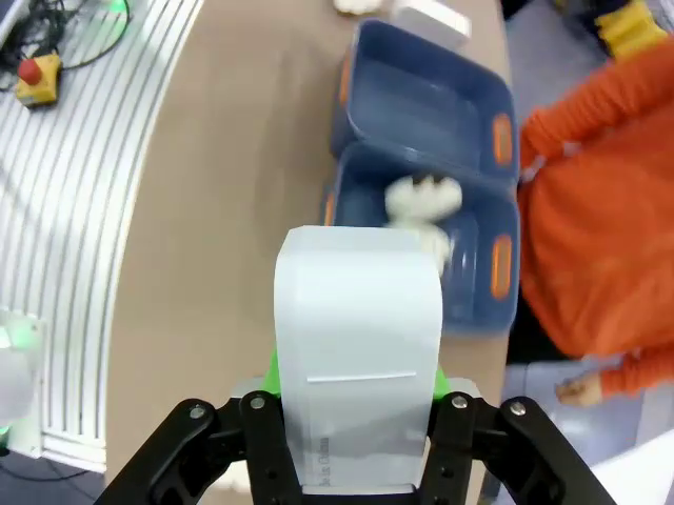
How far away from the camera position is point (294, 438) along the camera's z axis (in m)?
0.104

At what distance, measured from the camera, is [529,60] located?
2090mm

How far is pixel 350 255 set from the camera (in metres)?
0.100

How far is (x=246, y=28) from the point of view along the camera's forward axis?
49.4cm

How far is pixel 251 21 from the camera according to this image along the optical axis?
498mm

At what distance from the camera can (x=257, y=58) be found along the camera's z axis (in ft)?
1.624

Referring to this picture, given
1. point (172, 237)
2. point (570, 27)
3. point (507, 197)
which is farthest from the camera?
point (570, 27)

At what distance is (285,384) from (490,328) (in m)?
0.443

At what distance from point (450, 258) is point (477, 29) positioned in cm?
50.9

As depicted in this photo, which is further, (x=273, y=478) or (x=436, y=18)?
(x=436, y=18)

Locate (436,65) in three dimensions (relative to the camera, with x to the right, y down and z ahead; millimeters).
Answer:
(157, -307, 539)

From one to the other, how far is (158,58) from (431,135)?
0.517 metres

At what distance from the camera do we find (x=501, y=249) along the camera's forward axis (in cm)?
52.8

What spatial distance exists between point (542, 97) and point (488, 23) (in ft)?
5.895

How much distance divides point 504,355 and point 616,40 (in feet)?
10.614

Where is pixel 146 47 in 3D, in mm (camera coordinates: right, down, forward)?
(-362, -403, 585)

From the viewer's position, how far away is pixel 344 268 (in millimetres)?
97

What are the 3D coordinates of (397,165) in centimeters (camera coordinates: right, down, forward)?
(7.5, -11.8, 46.8)

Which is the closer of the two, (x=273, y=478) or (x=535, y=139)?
(x=273, y=478)

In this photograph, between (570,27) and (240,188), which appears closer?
(240,188)

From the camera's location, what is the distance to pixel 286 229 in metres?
0.484

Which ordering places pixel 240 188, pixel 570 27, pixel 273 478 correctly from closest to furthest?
pixel 273 478 → pixel 240 188 → pixel 570 27

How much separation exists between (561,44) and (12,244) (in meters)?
3.393
